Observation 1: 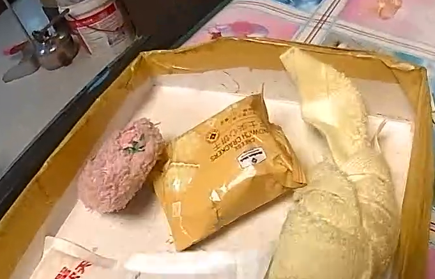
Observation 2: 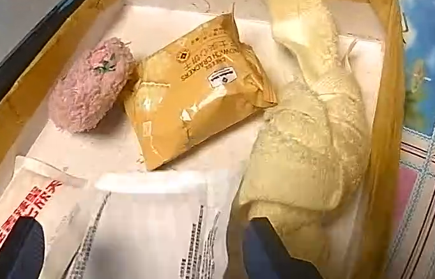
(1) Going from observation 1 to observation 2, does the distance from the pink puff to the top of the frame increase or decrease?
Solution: decrease
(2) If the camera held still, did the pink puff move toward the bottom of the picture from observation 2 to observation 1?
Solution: yes
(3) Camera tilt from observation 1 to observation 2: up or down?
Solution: down
